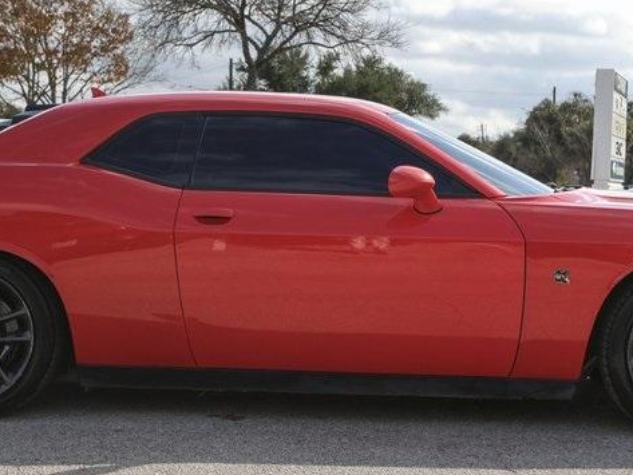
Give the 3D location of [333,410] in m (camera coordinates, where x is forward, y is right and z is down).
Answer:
(5.87, 0.08, 0.79)

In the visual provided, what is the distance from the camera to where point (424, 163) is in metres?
5.49

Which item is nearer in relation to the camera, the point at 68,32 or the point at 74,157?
the point at 74,157

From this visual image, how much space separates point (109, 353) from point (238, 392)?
0.96 m

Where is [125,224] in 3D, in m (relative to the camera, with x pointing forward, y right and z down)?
(5.44, -0.82, -0.06)

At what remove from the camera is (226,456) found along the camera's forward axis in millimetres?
4964

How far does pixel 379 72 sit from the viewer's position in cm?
5082

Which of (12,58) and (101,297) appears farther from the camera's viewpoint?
(12,58)

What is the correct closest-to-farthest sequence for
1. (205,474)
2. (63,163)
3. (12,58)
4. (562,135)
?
(205,474), (63,163), (12,58), (562,135)

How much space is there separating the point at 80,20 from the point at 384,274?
35.7 meters

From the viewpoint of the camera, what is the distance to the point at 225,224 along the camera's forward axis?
539cm

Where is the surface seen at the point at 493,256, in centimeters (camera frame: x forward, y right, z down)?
(530, 73, 8)

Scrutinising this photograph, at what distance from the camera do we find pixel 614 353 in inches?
210

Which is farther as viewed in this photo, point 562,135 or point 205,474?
point 562,135

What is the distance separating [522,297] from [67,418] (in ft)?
6.74

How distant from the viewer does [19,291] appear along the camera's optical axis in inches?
217

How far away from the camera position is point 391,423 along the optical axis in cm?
561

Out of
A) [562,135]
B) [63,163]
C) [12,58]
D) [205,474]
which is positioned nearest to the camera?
[205,474]

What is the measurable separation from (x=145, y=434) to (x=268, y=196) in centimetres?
112

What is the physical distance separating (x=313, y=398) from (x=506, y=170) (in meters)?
1.41

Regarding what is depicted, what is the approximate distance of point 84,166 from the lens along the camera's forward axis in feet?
18.4

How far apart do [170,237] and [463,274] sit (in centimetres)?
124

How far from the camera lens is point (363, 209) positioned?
5.37 m
